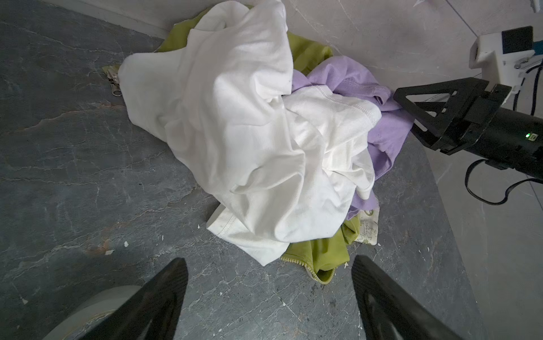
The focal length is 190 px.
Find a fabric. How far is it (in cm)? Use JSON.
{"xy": [276, 153], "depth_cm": 19.8}
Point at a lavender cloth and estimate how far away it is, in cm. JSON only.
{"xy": [349, 79], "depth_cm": 27.9}
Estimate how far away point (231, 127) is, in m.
0.165
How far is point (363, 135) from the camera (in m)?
0.247
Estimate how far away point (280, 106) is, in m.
0.188
